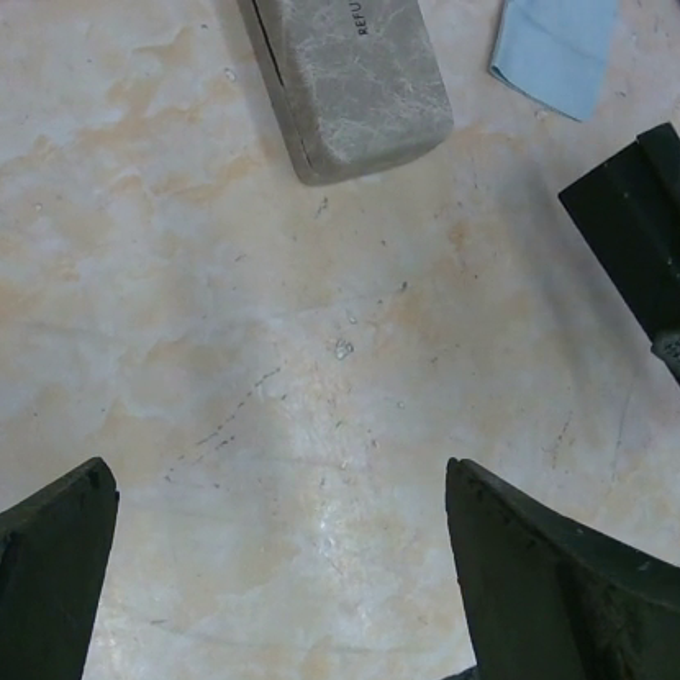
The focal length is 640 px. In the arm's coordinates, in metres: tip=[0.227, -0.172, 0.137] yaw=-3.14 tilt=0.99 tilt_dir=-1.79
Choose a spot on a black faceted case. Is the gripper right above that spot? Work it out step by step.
Black faceted case: at (662, 222)
Where the gripper would land: (188, 464)
Offset right in the picture ≈ 0.178 m
Offset up in the picture ≈ 0.098 m
Picture right, in the arm's axes = (cos(yaw), sin(yaw)) = (cos(-3.14), sin(-3.14)) = (-1.000, -0.002)
Picture up, in the arm's axes = (-sin(yaw), cos(yaw)) = (0.002, -1.000)
Move = offset right × picture right + offset up × picture up = 0.178 × (-1.000, -0.002) + 0.098 × (0.002, -1.000) = (-0.178, -0.098) m
New position = tip + move = (0.227, -0.172) + (-0.178, -0.098) = (0.049, -0.270) m
Distance to move = √((-0.178)² + (-0.098)²) = 0.203 m
Lined up (within 0.02 m)? 0.203 ≥ 0.02, so no
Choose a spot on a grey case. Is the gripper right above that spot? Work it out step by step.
Grey case: at (349, 74)
Where the gripper would land: (188, 464)
Offset right in the picture ≈ 0.057 m
Offset up in the picture ≈ 0.159 m
Picture right, in the arm's axes = (cos(yaw), sin(yaw)) = (cos(-3.14), sin(-3.14)) = (-1.000, -0.002)
Picture up, in the arm's axes = (-sin(yaw), cos(yaw)) = (0.002, -1.000)
Move = offset right × picture right + offset up × picture up = 0.057 × (-1.000, -0.002) + 0.159 × (0.002, -1.000) = (-0.057, -0.159) m
New position = tip + move = (0.227, -0.172) + (-0.057, -0.159) = (0.170, -0.331) m
Distance to move = √((-0.057)² + (-0.159)²) = 0.169 m
Lined up (within 0.02 m)? 0.169 ≥ 0.02, so no
